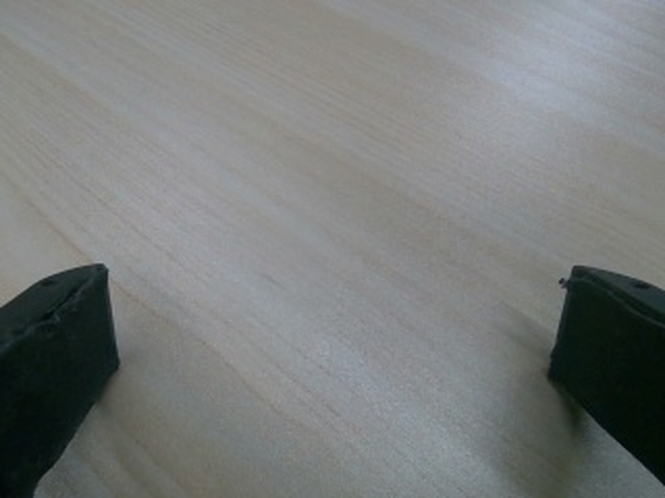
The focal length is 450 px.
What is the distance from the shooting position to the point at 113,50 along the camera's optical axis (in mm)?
144

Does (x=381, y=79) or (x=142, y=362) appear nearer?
(x=142, y=362)

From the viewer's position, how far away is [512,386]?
101mm

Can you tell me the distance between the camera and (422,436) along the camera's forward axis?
94 millimetres

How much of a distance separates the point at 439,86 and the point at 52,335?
12.8 cm

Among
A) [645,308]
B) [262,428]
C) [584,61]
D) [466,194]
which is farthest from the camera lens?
[584,61]

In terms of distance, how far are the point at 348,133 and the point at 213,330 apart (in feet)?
0.23

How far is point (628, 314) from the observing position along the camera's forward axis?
2.80 inches

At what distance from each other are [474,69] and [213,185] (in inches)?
3.67

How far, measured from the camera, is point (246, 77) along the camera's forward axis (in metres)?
0.14

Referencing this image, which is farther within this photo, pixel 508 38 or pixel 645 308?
pixel 508 38

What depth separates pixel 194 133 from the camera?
0.421 ft

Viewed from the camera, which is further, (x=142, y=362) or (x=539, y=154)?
(x=539, y=154)

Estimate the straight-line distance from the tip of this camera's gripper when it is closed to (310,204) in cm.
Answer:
2.0

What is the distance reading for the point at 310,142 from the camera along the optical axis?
13.0 cm

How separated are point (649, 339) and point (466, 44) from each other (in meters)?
0.12

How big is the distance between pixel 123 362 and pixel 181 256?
2.8 centimetres

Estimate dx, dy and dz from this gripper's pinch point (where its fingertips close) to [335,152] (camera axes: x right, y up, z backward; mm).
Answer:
(3, 34, -16)

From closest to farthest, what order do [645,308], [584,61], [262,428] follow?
1. [645,308]
2. [262,428]
3. [584,61]

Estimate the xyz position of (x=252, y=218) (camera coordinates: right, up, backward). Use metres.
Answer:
(-0.021, 0.008, -0.116)

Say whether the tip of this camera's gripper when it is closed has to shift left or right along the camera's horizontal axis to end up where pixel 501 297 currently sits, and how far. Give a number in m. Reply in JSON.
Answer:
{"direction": "right", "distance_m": 0.042}

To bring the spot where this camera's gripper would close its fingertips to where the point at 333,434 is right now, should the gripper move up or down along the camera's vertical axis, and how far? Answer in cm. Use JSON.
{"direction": "down", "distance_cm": 3.1}

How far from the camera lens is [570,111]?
0.14m

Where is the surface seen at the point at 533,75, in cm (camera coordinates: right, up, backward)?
(6.4, 5.6, -15.1)

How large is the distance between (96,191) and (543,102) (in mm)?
134

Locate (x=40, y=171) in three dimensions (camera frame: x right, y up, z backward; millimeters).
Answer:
(-81, 22, -118)

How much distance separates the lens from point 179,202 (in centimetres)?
11.7
